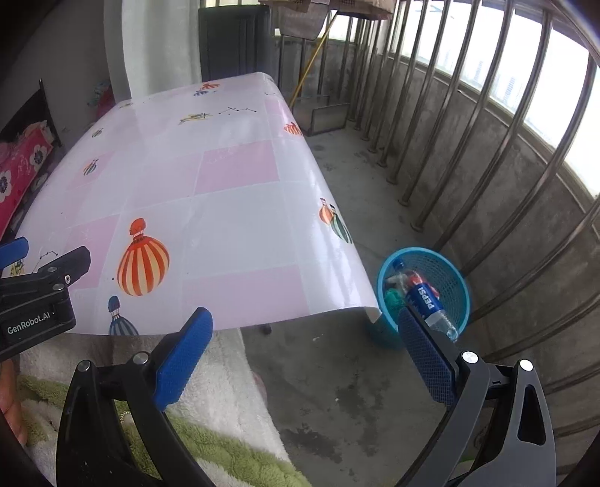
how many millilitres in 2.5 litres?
2500 ml

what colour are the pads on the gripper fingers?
Blue

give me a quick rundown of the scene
It's a narrow concrete-floored space with metal bars along the right side. A table with a hot air balloon print cover takes up the left and middle, and a round basket sits on the floor beside it. Gripper jaws show at the bottom of the frame.

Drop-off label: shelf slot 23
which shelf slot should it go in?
It should go in shelf slot 23.

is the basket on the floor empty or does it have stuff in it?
The basket has some items in it, including a plastic bottle.

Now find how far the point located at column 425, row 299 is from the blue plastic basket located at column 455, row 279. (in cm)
Around 16.7 centimeters, point to point.

